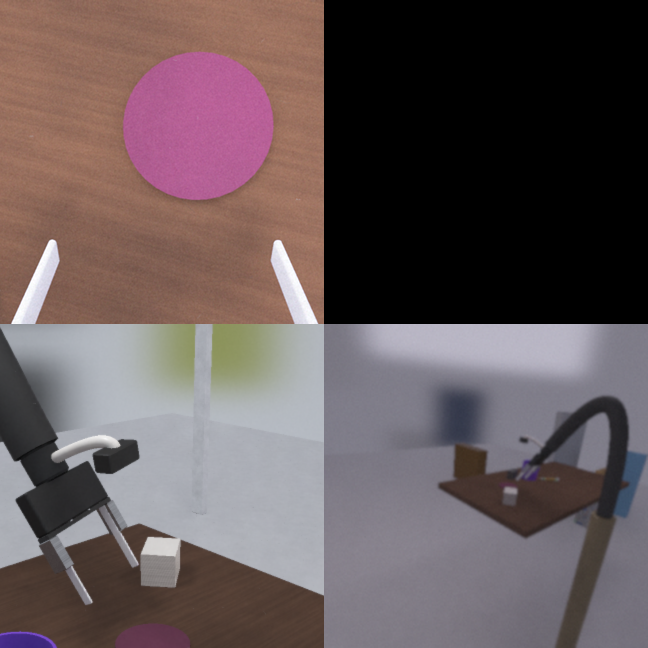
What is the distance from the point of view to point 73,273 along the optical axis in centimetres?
22.4

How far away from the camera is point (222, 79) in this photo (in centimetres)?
21.8

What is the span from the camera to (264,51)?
220 millimetres

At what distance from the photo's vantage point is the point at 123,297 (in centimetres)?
21.8

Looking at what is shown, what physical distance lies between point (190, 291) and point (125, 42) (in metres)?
0.161

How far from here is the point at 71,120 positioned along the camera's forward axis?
233mm

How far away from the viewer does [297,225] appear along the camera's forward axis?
208mm

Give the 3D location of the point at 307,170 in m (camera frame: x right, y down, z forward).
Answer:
(0.086, 0.005, 0.210)

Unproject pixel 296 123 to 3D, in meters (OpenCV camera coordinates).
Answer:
(0.081, -0.023, 0.214)

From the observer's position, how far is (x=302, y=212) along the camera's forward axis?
0.209 m

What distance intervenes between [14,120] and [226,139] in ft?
0.455

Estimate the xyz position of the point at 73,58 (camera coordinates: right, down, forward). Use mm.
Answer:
(-58, -68, 236)

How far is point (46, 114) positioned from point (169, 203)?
9.9cm

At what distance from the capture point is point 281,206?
211 millimetres

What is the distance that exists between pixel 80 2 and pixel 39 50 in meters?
0.041

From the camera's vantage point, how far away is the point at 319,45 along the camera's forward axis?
0.709ft
